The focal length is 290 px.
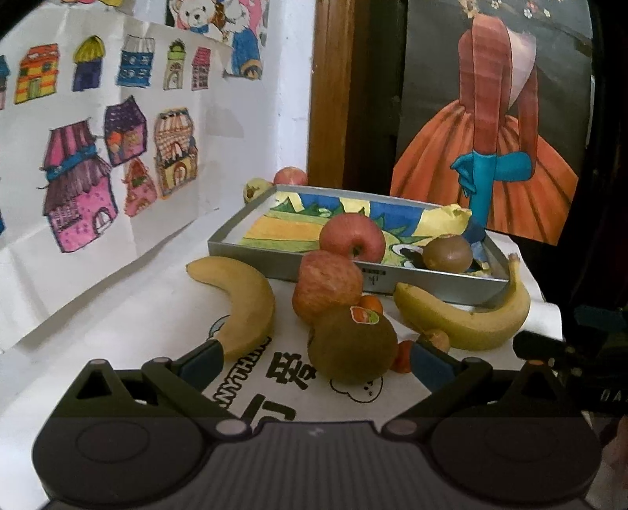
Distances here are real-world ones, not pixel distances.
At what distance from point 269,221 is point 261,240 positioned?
0.227ft

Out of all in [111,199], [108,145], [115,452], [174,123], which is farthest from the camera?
[174,123]

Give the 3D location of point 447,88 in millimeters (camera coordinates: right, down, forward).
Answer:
(345, -479, 593)

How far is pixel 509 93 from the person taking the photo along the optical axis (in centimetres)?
54.1

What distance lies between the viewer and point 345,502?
0.037 metres

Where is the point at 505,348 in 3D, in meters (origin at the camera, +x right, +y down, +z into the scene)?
(0.186, 0.076, 0.234)

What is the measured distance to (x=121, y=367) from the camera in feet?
0.626

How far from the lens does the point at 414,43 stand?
54.9 cm

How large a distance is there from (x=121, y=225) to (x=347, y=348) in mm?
241

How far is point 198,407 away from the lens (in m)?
0.067

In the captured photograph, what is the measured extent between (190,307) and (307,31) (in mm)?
562

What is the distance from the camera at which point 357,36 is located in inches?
18.03

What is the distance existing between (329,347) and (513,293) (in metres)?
0.197

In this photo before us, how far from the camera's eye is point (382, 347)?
0.627 feet

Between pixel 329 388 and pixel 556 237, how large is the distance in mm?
934

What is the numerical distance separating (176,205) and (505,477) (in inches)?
14.73

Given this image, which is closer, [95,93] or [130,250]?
[95,93]

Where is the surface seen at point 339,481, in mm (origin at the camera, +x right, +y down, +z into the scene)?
(4, 38, 43)

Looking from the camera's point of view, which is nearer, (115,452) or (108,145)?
(115,452)

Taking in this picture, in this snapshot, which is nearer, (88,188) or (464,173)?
(88,188)

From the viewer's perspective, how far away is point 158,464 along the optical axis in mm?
42

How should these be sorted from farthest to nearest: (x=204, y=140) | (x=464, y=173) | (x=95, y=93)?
1. (x=464, y=173)
2. (x=204, y=140)
3. (x=95, y=93)

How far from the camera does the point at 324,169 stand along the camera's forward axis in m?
0.586
